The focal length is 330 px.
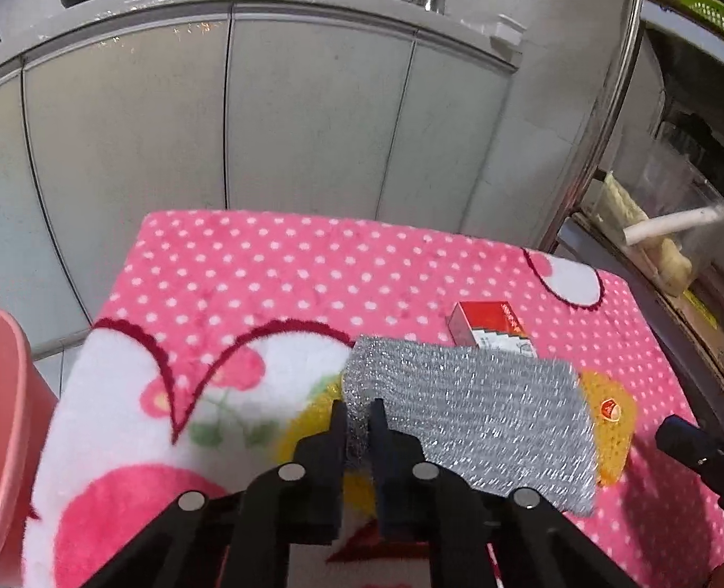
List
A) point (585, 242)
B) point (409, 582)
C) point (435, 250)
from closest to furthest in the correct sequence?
point (409, 582)
point (435, 250)
point (585, 242)

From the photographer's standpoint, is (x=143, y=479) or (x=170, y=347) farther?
(x=170, y=347)

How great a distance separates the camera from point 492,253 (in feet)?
0.903

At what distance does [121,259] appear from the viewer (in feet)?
1.857

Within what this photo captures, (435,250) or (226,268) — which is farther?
(435,250)

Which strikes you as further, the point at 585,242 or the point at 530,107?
the point at 530,107

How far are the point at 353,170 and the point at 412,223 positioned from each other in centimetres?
29.8

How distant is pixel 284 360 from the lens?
0.169m

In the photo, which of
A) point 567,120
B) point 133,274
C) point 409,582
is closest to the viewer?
point 409,582

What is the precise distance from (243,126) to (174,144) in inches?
5.42

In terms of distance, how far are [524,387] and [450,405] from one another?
0.124 ft

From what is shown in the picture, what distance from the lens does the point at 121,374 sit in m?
0.136

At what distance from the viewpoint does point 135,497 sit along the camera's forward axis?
0.313 ft

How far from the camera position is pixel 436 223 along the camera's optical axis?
1.026m

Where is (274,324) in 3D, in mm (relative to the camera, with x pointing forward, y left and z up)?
(186, 51, -17)

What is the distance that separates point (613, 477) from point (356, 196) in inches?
30.66

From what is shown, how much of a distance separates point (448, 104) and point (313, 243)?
28.29 inches

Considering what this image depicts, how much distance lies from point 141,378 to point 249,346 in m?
0.064

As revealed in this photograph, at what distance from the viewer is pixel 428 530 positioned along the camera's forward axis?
6.2cm

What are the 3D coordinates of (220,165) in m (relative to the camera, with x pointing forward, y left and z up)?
(0.573, 0.279, 0.263)

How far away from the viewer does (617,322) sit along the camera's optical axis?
26.2cm

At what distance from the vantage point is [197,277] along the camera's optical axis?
0.200 metres

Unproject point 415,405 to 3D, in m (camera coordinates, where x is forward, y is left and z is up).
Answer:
(0.134, -0.023, -0.048)
